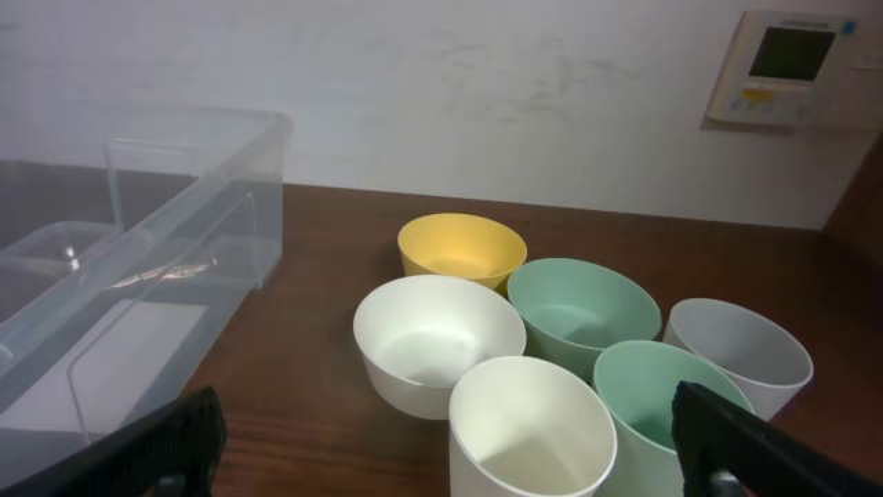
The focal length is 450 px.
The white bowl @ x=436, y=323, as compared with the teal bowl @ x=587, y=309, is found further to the left in the image.
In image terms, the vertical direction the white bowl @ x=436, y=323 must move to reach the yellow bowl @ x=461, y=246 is up.
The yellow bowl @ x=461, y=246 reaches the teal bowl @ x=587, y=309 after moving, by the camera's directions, 110 mm to the right, 58 mm down and 66 mm back.
